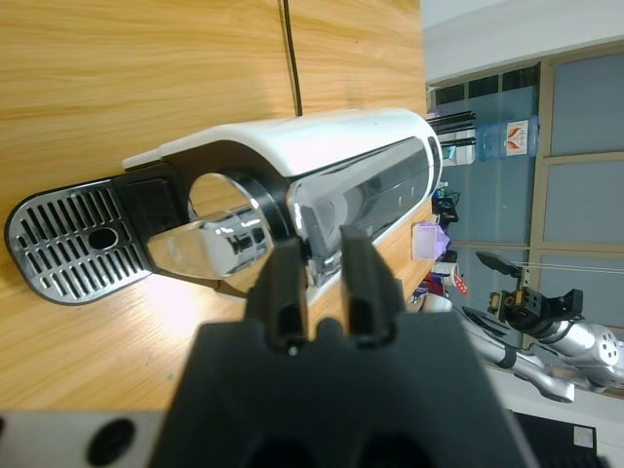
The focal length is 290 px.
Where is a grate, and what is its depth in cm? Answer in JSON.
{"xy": [74, 248], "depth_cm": 20.9}
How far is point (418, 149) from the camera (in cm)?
21.7
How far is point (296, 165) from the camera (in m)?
0.124
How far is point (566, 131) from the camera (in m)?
1.808
